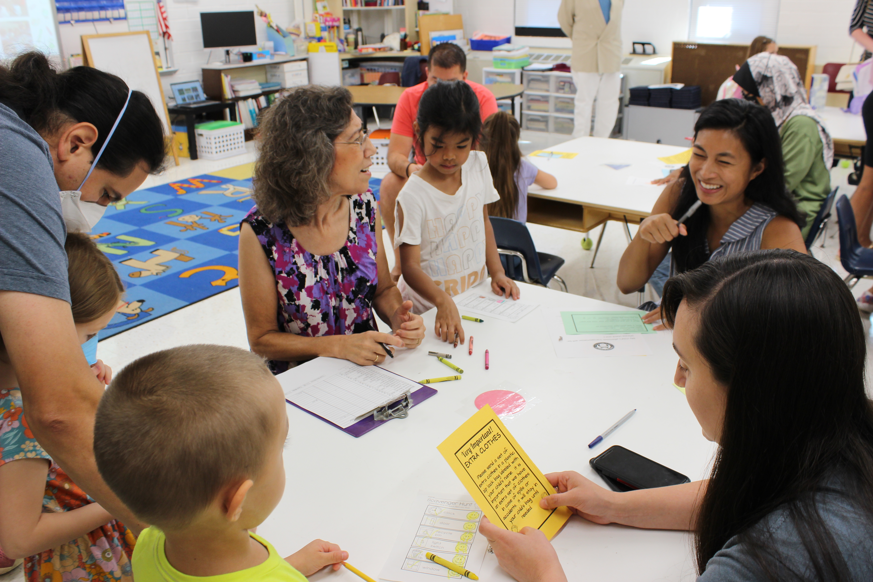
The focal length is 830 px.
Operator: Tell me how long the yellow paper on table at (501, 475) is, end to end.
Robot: 0.21 metres
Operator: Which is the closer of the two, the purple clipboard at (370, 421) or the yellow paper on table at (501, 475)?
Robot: the yellow paper on table
